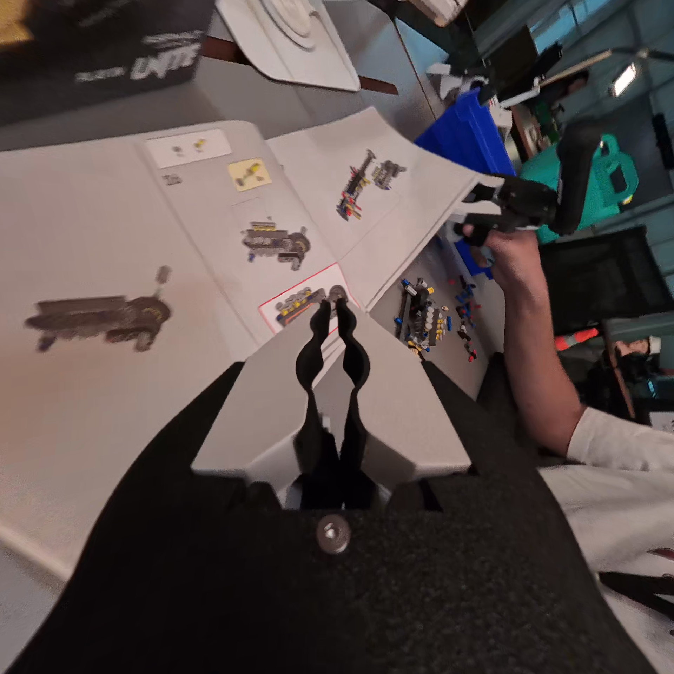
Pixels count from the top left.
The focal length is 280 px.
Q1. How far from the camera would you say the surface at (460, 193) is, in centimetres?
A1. 36.6 centimetres

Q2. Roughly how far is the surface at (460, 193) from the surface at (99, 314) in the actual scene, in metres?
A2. 0.398 metres

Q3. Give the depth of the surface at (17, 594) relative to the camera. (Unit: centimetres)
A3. 11.6 centimetres

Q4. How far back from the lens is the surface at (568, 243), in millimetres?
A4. 1298 millimetres

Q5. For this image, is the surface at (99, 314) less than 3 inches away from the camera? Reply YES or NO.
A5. NO

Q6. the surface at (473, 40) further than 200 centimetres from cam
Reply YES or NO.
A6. YES

